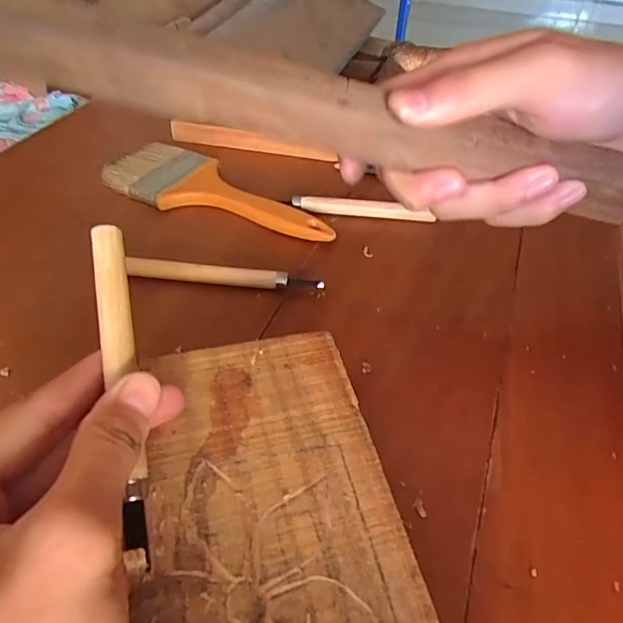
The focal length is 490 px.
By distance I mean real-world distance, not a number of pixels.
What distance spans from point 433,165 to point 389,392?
0.117 m

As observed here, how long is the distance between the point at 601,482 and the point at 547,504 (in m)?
0.031

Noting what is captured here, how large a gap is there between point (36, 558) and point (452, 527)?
0.163 meters

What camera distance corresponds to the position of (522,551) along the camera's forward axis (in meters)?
0.206

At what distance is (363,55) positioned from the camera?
145.4 cm

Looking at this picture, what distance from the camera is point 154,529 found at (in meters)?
0.169

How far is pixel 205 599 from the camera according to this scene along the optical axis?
0.153 meters

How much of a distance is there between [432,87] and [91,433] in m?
0.186

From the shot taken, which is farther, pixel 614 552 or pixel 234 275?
pixel 234 275

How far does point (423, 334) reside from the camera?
11.32 inches

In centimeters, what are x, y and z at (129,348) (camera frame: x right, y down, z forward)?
(-6.8, 1.4, 18.2)

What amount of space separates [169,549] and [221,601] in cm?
2.5

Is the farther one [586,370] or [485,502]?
[586,370]

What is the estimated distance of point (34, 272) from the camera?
339mm

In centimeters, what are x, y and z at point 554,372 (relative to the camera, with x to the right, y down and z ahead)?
(13.5, 3.4, 27.1)

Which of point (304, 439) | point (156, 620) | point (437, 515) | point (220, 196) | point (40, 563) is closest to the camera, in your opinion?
point (40, 563)

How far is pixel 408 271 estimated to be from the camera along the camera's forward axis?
0.323 metres

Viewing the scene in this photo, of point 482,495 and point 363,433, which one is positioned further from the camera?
point 482,495

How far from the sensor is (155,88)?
201mm

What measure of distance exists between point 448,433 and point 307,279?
12.6cm

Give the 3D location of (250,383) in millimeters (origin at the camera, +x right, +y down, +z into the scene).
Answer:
(-26, 31, 212)

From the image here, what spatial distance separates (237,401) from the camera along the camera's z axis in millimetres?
205

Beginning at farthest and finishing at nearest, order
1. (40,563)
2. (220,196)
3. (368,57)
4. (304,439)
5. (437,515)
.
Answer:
(368,57)
(220,196)
(437,515)
(304,439)
(40,563)
